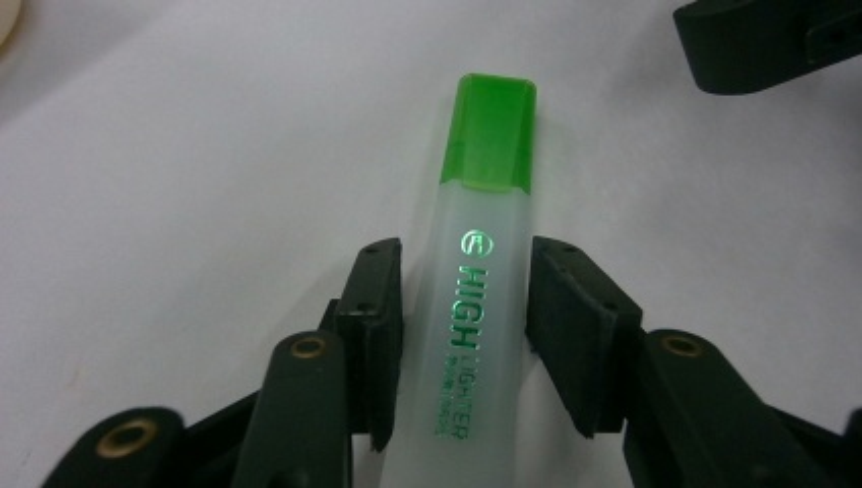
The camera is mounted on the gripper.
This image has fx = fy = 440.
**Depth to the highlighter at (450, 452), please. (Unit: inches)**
3.4

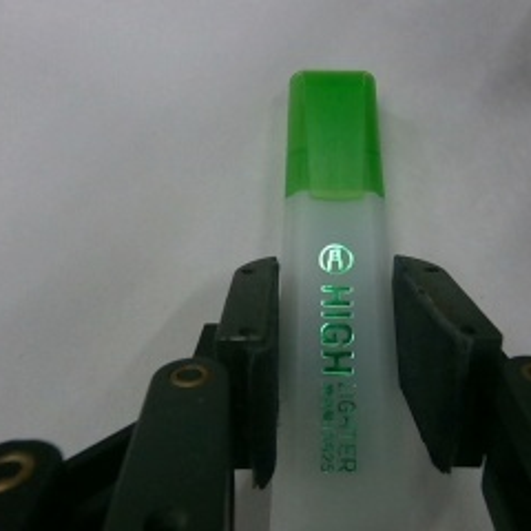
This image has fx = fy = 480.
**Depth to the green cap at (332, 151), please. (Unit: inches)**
3.9

